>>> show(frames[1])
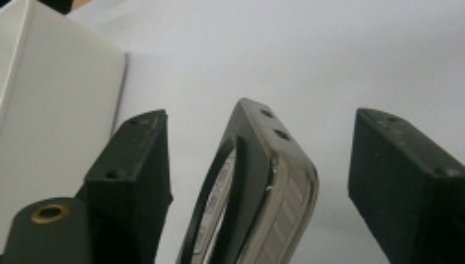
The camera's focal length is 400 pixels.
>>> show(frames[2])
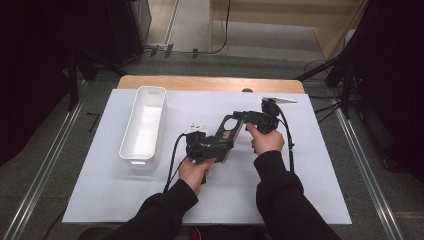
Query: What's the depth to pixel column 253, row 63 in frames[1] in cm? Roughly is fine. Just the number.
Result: 26
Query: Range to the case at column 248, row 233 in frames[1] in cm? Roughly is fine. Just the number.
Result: 8
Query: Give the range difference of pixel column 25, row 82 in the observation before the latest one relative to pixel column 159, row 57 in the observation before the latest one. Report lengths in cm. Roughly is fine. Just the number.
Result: -5
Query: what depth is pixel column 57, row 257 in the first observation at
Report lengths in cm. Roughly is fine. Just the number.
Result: 6
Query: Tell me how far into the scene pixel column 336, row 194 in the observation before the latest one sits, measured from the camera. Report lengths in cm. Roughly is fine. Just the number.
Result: 20
